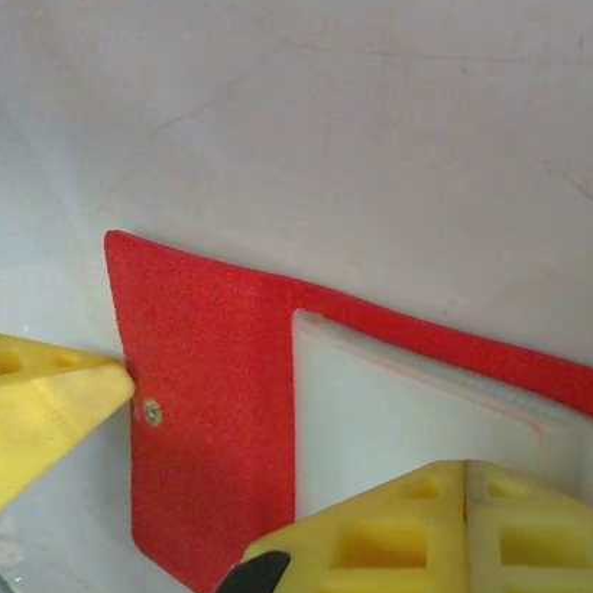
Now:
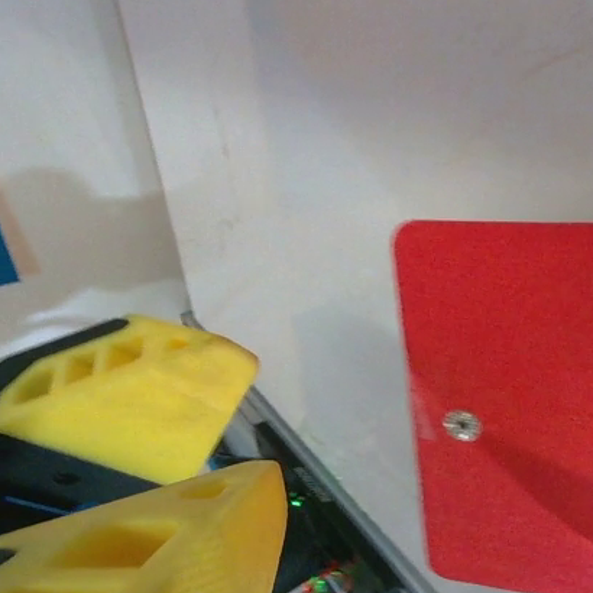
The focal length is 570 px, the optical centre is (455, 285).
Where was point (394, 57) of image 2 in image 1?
[39, 97]
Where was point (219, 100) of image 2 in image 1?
out of view
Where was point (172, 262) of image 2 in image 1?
out of view
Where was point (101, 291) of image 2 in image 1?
out of view
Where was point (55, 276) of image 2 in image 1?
out of view
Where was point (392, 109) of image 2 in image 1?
[41, 151]
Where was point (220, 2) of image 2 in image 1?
out of view
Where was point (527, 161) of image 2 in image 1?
[159, 214]
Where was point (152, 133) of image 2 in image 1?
out of view
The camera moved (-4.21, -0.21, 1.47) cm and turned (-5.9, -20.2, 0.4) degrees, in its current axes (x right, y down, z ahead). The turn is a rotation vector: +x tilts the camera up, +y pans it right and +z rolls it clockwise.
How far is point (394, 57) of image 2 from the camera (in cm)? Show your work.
Match in image 1: (39, 97)
Lens distortion: too large to triangulate
Depth: about 18.6 cm
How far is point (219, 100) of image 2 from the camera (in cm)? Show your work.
Match in image 1: out of view, so can't triangulate
Depth: about 33.3 cm
